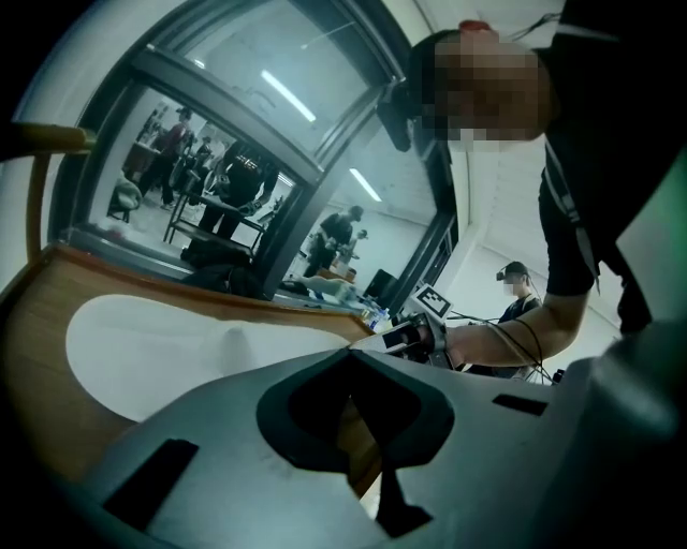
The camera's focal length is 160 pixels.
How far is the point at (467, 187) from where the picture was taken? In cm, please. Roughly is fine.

170 centimetres

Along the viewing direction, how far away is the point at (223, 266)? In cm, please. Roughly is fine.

51 centimetres

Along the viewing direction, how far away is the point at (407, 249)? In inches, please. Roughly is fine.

78 inches

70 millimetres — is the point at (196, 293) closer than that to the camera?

no

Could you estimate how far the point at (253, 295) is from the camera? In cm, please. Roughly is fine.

57 centimetres

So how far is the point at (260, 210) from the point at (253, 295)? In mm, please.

489 millimetres

